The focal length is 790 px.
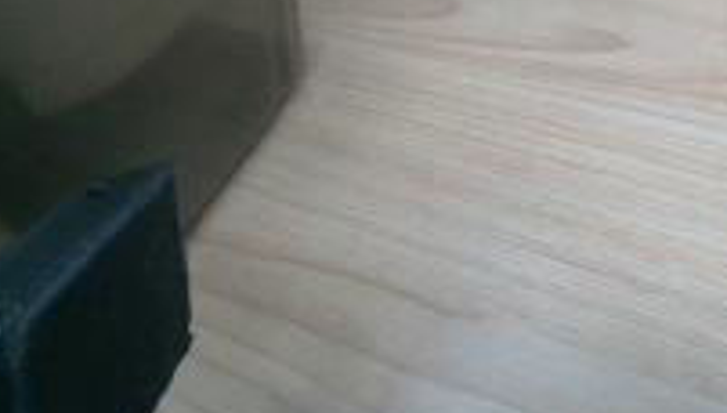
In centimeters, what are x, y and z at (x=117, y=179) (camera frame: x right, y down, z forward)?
(-2.8, -0.3, 9.2)

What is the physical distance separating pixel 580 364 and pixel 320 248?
0.06 m

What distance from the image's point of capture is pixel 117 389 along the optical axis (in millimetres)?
80

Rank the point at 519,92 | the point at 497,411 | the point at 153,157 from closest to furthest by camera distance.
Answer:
the point at 497,411 < the point at 153,157 < the point at 519,92

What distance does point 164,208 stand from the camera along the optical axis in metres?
0.09

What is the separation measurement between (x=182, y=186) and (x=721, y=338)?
0.12 meters

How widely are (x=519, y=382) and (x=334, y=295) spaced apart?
0.04 m

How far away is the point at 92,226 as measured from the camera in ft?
0.26

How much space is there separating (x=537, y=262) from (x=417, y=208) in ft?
0.10

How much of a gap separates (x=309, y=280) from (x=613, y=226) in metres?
0.07

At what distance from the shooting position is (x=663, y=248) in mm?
165

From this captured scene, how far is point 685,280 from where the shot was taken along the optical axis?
159mm

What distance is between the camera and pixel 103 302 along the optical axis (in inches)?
3.03

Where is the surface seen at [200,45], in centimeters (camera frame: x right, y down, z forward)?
(-3.5, -3.5, 17.2)

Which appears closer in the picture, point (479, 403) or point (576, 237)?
point (479, 403)

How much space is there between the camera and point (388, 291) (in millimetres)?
169

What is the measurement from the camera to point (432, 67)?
0.699ft

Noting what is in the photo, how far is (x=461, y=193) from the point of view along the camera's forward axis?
0.18m

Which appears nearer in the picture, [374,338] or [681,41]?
[374,338]

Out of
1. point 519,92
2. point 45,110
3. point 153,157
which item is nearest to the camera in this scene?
point 45,110

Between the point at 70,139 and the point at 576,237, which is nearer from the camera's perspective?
the point at 70,139

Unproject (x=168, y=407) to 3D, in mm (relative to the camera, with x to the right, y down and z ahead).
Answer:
(-38, 39, 159)

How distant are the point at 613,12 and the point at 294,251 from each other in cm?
11.5
